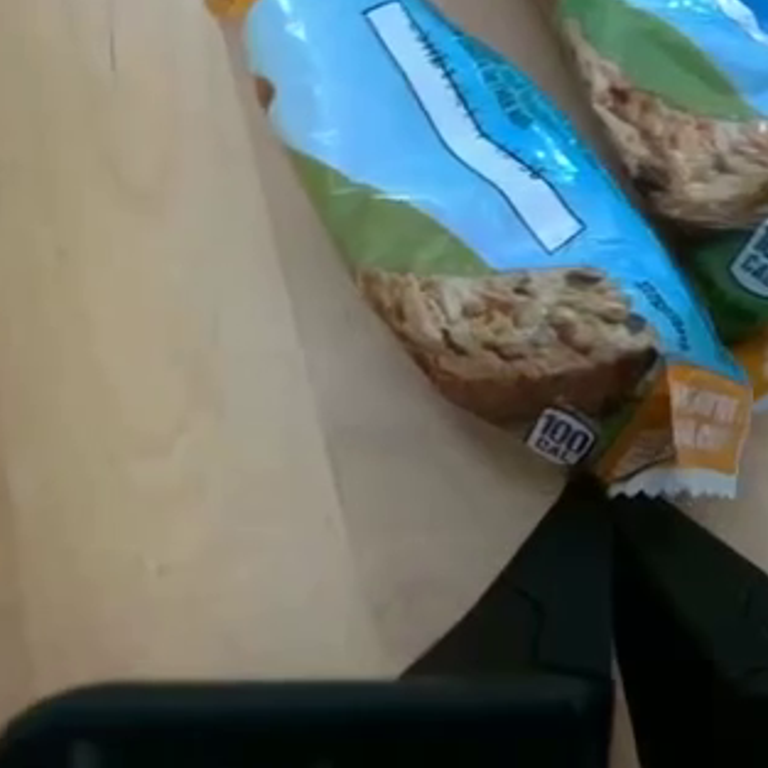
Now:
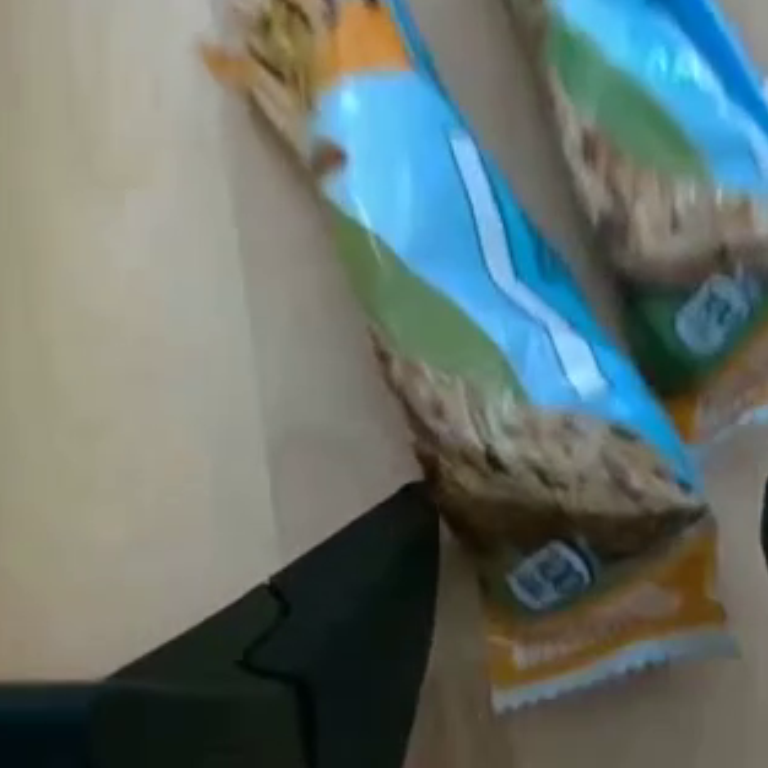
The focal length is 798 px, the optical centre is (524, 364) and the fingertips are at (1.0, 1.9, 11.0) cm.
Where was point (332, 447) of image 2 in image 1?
[390, 438]
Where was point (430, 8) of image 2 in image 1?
out of view
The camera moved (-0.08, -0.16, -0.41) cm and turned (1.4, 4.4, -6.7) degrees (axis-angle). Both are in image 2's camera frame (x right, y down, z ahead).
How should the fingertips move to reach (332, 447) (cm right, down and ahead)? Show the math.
Match in image 1: (390, 438)
Lens distortion: small
Corrected for the turn = (390, 438) rotated by (-1.4, -4.4, 6.7) degrees = (317, 439)
Disparity in x = 317 - 332 = -15 px
Pixels from centre = 317 - 524 = -207 px
Depth = (focal length * move right - pixels from centre * move ahead) / disparity = (798 * (-0.08) - (-207) * (-0.41)) / (-15) = (-63.84 - 84.87) / (-15) = -148.71 / (-15) = 9.9 cm
Right of the camera = (x - centre x) * depth / focal length = (332 - 524) * 9.9 / 798 = -2.4 cm
Down from the camera = (y - centre y) * depth / focal length = (447 - 364) * 9.9 / 798 = 1.0 cm
From the fingertips = (right, down, depth) - fingertips = (-2.4, 1.0, 9.9) - (1.0, 1.9, 11.0) = (-3.4, -0.9, -1.1) cm
Is that point where the fingertips would close? maybe
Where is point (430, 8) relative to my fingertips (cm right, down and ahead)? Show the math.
Match in image 1: out of view, so can't triangulate
Depth ≈ 12.9 cm
Right of the camera = (x - centre x) * depth / focal length = (430 - 524) * 12.9 / 798 = -1.5 cm
Down from the camera = (y - centre y) * depth / focal length = (8 - 364) * 12.9 / 798 = -5.8 cm
From the fingertips = (right, down, depth) - fingertips = (-1.5, -5.8, 12.9) - (1.0, 1.9, 11.0) = (-2.5, -7.7, 1.9) cm
Is that point where the fingertips would close? no
